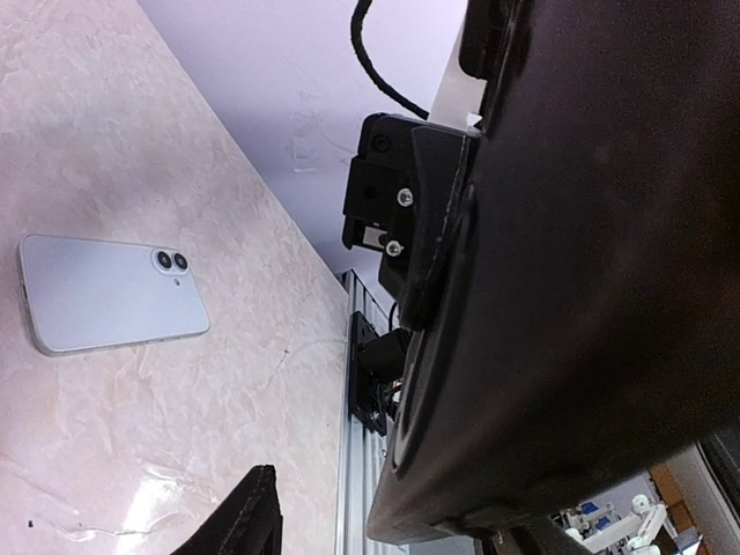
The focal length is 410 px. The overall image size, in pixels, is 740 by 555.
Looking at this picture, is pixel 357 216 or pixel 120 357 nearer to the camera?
pixel 357 216

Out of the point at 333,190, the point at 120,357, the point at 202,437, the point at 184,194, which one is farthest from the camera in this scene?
the point at 333,190

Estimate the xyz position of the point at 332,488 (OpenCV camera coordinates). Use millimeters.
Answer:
(-35, 190, 335)

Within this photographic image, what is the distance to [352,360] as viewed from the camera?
52.0 cm

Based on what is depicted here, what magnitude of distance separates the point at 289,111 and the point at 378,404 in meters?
0.432

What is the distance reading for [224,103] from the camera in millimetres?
545

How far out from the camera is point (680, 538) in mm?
1939

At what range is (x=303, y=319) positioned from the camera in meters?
0.459

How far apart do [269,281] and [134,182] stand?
18.4 centimetres

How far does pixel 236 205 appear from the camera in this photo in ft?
1.451

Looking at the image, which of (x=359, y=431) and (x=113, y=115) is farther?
(x=359, y=431)

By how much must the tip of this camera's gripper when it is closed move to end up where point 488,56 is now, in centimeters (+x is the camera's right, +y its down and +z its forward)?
(4.0, -12.9, 3.1)

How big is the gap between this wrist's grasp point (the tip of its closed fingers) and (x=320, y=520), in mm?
252

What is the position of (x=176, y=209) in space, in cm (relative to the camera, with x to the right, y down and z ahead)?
(-17.2, -6.0, 33.0)

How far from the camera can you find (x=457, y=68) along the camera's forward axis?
0.450 ft

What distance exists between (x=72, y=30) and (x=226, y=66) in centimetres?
27.3

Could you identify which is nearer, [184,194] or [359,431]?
[184,194]

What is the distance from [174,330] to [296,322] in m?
0.193

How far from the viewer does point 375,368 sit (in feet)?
1.681

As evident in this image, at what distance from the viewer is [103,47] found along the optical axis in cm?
30.9

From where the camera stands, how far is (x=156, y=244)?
0.940 feet

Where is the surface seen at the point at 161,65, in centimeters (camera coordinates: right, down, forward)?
(-25.9, -26.3, 41.2)

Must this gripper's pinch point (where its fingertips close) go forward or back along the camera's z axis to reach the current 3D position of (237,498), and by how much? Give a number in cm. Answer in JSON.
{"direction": "back", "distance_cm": 2.0}

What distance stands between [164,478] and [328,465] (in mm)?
186

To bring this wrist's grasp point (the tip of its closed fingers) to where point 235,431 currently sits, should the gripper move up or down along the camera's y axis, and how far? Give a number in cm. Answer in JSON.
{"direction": "down", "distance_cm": 5.9}

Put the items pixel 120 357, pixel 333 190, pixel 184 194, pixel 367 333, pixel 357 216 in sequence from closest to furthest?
pixel 357 216
pixel 120 357
pixel 184 194
pixel 367 333
pixel 333 190

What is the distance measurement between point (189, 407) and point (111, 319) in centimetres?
7.6
